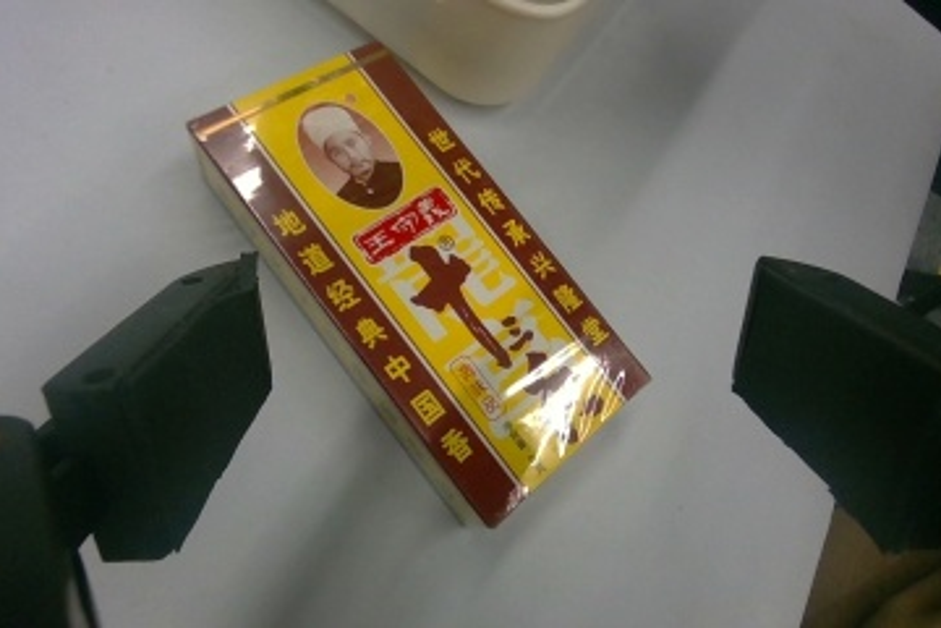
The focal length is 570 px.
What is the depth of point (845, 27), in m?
0.270
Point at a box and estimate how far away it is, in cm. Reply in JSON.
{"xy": [484, 357], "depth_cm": 13.8}
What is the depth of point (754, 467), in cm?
17.8
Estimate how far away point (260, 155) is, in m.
0.138
